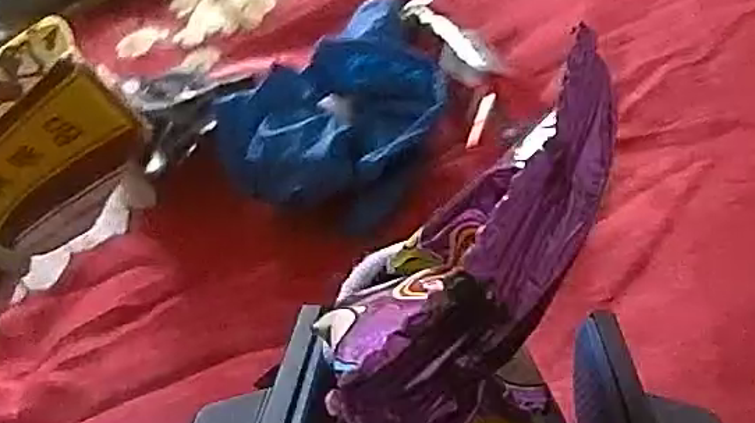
Width of the crumpled blue bag please. (Unit: centimeters) Tell me briefly. Probably around 6.9 cm.
